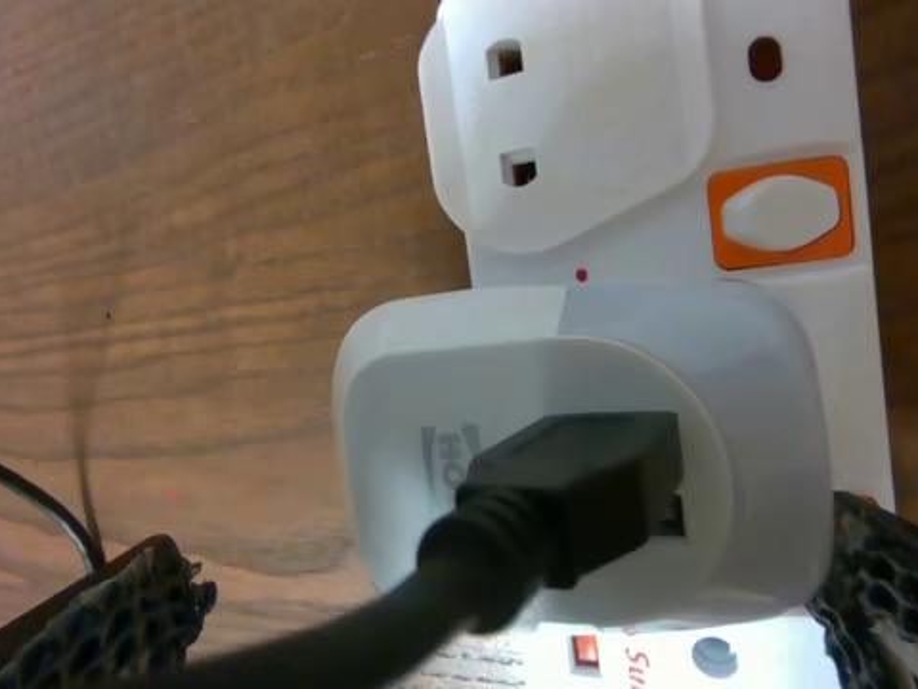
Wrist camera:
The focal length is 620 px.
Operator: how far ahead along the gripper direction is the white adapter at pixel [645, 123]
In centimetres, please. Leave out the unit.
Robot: 2.9
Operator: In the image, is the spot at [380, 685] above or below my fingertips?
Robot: below
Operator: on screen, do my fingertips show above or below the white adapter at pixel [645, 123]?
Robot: below
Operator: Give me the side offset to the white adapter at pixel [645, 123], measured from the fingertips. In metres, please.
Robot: 0.026 to the right
